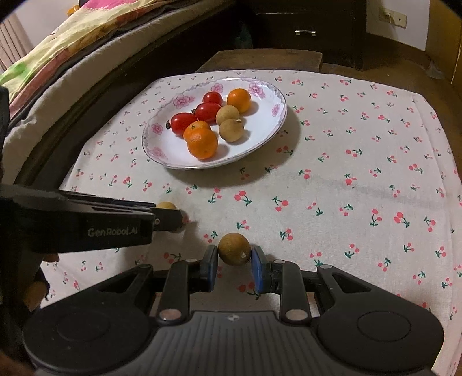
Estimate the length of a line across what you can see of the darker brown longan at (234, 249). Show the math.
Real span ≈ 2.3 cm
Endpoints: (234, 232), (234, 265)
Span in pixels = 265 - 232 = 33 px
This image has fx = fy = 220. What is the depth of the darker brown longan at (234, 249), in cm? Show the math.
Depth = focal length · real span / span in pixels = 220 · 2.3 / 33 = 15.3 cm
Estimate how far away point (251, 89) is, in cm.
27.8
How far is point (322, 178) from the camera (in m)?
0.202
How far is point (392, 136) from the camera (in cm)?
20.6
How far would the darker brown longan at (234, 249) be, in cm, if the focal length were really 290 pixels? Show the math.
Depth = focal length · real span / span in pixels = 290 · 2.3 / 33 = 20.2 cm
